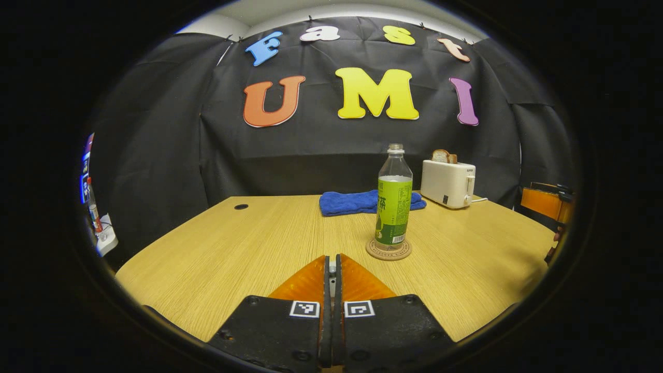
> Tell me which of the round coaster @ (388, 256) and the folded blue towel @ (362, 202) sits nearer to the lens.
round coaster
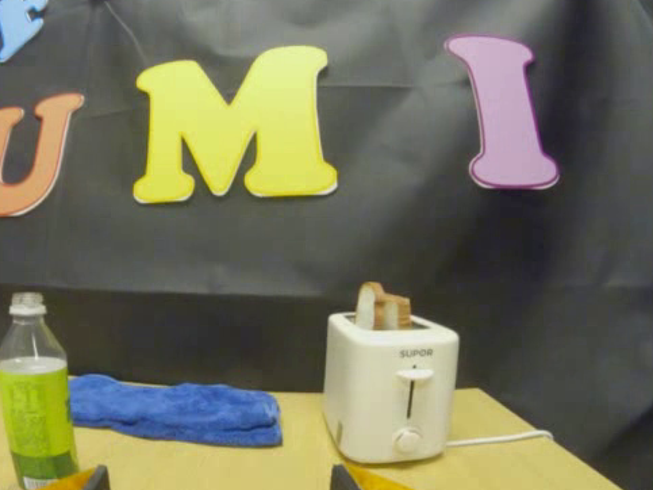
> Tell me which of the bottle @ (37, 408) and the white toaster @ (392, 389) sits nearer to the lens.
bottle
